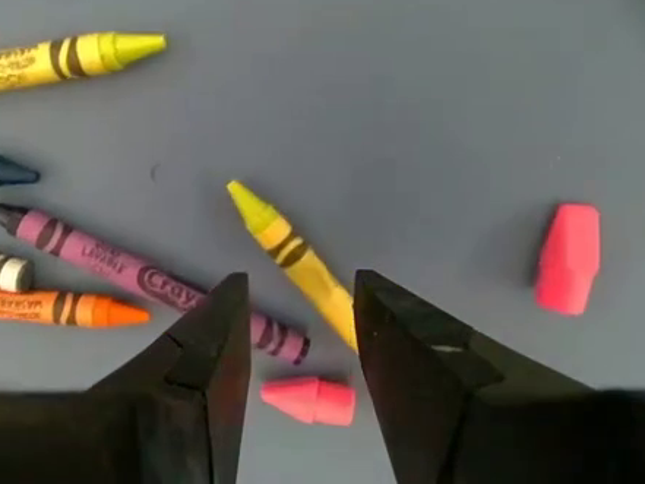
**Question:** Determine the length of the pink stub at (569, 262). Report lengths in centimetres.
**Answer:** 2.5 centimetres.

